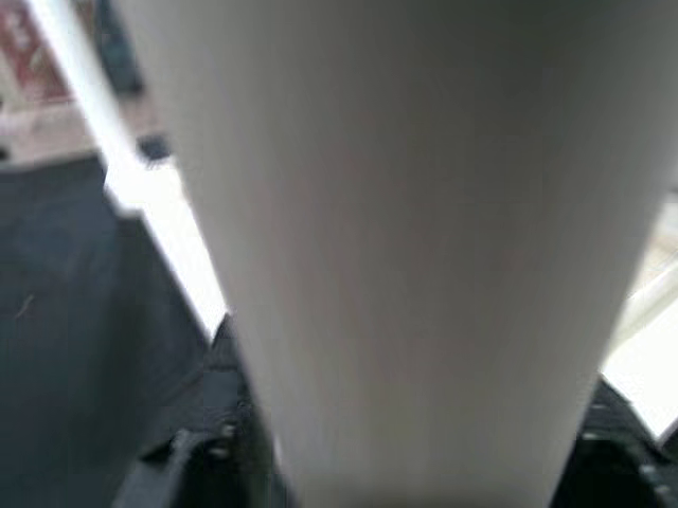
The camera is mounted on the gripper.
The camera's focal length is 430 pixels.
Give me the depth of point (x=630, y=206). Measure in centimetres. 4.4 centimetres
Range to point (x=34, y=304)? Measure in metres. 0.361 metres
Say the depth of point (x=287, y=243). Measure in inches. 1.9 inches
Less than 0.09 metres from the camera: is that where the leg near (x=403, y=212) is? yep
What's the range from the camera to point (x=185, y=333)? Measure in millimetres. 306 millimetres
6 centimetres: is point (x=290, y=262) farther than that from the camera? nope
